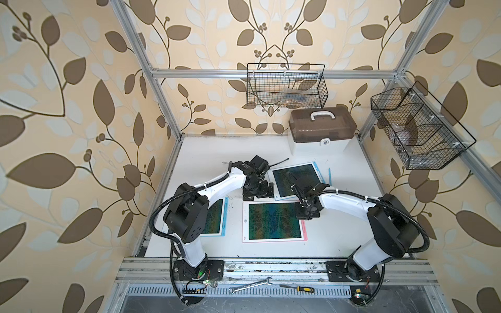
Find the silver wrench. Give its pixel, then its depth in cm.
(232, 290), 72.1 cm
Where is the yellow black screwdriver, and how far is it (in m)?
(303, 289), 0.714 m
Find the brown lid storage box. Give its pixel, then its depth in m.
(311, 134), 1.094 m
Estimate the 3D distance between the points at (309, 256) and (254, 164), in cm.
45.5
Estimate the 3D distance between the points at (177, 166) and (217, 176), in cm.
62.9
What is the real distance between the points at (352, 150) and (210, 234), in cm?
91.1
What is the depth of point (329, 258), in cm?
79.4
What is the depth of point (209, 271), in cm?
74.9
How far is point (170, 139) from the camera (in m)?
1.185
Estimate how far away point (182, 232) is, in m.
0.474
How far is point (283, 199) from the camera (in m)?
0.961
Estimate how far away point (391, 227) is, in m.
0.457
